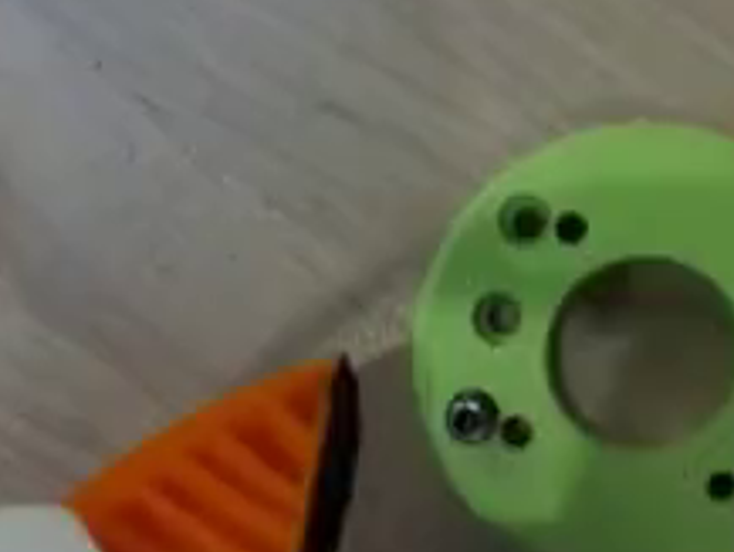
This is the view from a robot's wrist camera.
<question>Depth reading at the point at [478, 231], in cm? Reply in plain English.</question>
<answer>I'd estimate 23.3 cm.</answer>
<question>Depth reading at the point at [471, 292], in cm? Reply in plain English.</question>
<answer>I'd estimate 23.3 cm.</answer>
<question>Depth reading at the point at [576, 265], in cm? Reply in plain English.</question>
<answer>I'd estimate 22.9 cm.</answer>
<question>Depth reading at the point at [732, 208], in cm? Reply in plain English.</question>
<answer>I'd estimate 22.4 cm.</answer>
